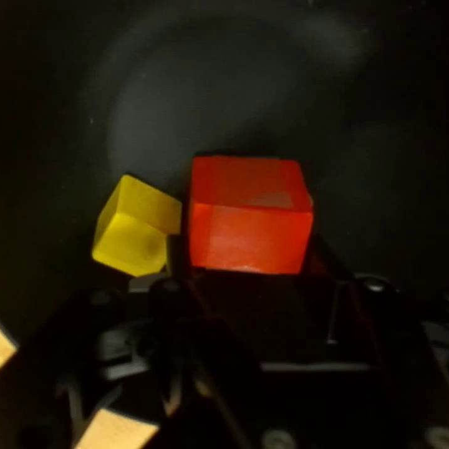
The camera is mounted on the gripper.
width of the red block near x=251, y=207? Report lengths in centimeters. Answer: 4.0 centimeters
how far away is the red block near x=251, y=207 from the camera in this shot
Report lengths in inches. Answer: 5.8 inches
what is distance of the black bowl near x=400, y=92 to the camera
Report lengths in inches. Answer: 6.5 inches
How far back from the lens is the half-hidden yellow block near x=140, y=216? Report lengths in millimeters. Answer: 166 millimeters
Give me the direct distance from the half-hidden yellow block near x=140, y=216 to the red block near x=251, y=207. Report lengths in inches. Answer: 1.6 inches
